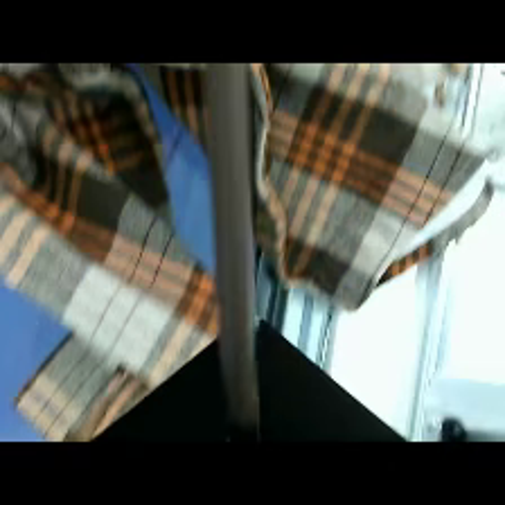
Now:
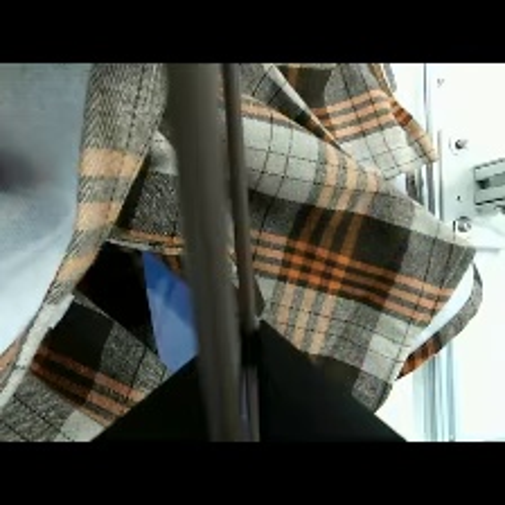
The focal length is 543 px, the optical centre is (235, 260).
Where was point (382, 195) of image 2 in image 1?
[392, 87]
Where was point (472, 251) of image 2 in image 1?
[481, 160]
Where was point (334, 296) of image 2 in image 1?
[337, 186]
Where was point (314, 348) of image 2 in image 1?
[311, 237]
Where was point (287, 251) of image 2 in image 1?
[297, 134]
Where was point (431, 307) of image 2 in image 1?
[428, 210]
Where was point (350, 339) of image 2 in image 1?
[346, 233]
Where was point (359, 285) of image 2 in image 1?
[361, 177]
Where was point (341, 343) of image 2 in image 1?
[337, 236]
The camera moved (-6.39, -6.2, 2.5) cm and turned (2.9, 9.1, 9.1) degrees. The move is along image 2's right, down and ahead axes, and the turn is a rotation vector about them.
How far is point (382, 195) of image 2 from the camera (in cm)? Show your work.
Same point in image 1: (392, 87)
Lens distortion: small
Without the rotation = (392, 87) rotated by (-2.9, -9.1, -9.1) degrees = (275, 106)
Shift in x = 275 - 382 = -107 px
Pixels from centre = 275 - 235 = 40 px
Depth = (focal length * move right - pixels from centre * move ahead) / shift = (543 * (-6.39) - 40 * 2.5) / (-107) = (-3469.77 - 100) / (-107) = -3569.77 / (-107) = 33.4 cm
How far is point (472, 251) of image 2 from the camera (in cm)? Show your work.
Same point in image 1: (481, 160)
Lens distortion: small
Without the rotation = (481, 160) rotated by (-2.9, -9.1, -9.1) degrees = (367, 164)
Shift in x = 367 - 472 = -105 px
Pixels from centre = 367 - 235 = 132 px
Depth = (focal length * move right - pixels from centre * move ahead) / shift = (543 * (-6.39) - 132 * 2.5) / (-105) = (-3469.77 - 330) / (-105) = -3799.77 / (-105) = 36.2 cm
